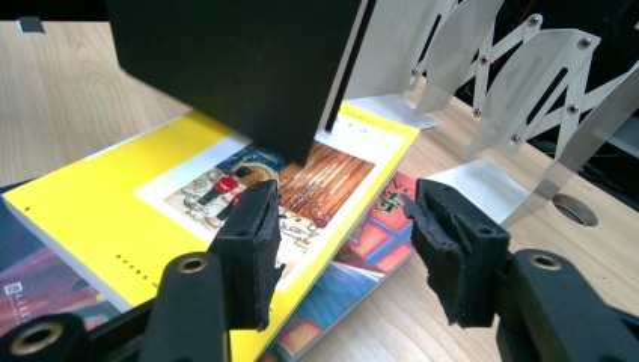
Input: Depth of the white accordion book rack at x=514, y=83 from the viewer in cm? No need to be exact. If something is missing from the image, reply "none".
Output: Roughly 31 centimetres
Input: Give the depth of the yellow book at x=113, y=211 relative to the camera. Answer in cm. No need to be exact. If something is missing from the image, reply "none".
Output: Roughly 16 centimetres
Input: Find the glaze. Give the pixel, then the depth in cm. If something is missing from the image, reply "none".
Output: none
